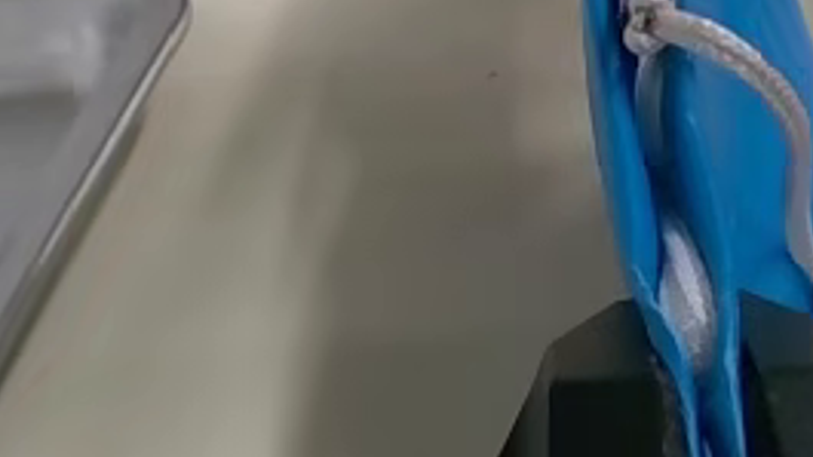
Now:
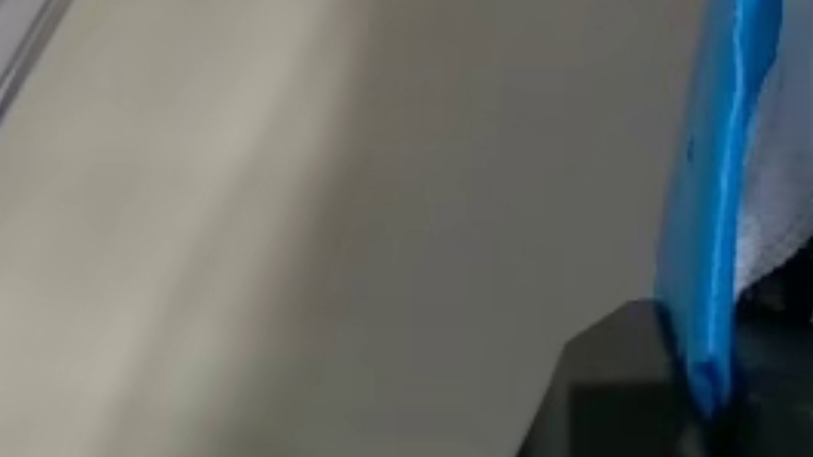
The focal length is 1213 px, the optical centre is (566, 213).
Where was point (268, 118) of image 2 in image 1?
[231, 344]
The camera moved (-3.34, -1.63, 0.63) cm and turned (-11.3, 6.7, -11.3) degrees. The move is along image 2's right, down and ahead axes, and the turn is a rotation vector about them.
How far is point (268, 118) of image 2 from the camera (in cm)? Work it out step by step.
Match in image 1: (231, 344)
Lens distortion: small
With the camera's turn undone = (231, 344) rotated by (11.3, -6.7, 11.3) degrees = (75, 20)
Disparity in x = 75 - 268 = -193 px
Pixels from centre = 75 - 566 = -491 px
Depth = (focal length * move right - pixels from centre * move ahead) / disparity = (1213 * (-3.34) - (-491) * 0.63) / (-193) = (-4051.42 - (-309.33)) / (-193) = -3742.09 / (-193) = 19.4 cm
